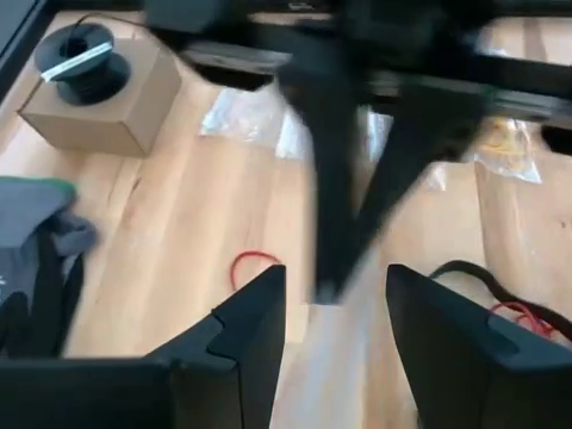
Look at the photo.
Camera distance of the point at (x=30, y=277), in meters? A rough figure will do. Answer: 0.32 m
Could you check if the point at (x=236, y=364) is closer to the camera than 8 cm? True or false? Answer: True
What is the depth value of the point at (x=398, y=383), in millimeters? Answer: 262 mm
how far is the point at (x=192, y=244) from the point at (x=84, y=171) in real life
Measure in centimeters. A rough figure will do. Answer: 14 cm
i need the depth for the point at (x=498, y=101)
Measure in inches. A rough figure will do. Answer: 5 in
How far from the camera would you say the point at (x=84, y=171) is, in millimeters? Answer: 381 mm
